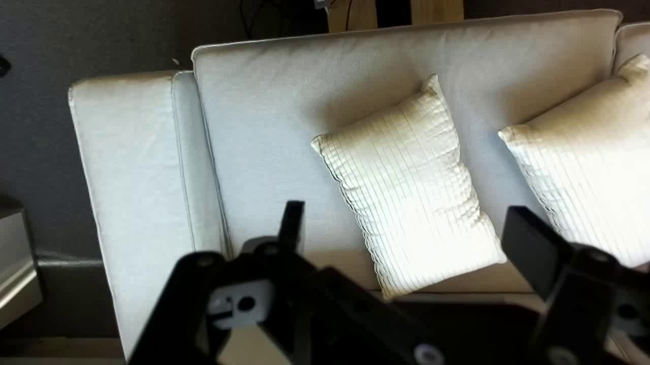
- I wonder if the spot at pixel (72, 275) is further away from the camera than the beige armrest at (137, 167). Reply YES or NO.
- YES
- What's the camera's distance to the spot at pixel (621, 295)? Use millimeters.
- roughly 108 millimeters
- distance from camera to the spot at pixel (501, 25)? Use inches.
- roughly 29.7 inches
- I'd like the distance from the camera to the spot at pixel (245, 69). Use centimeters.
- roughly 82.0 centimeters
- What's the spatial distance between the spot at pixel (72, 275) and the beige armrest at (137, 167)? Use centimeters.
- roughly 116.0 centimeters
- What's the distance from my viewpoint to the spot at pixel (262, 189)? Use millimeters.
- roughly 887 millimeters
